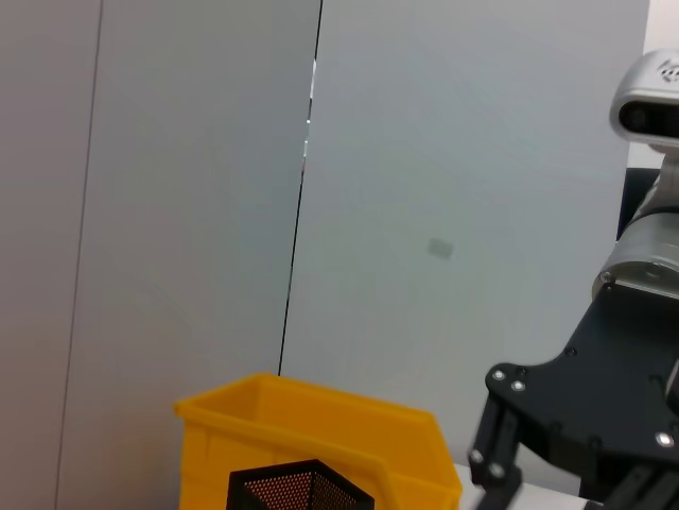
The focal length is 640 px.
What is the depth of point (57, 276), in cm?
48.8
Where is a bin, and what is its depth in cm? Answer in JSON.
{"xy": [319, 426], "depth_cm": 61.1}
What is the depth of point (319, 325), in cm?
87.1
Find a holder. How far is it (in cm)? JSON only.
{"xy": [298, 490], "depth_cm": 46.2}
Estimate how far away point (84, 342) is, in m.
0.523
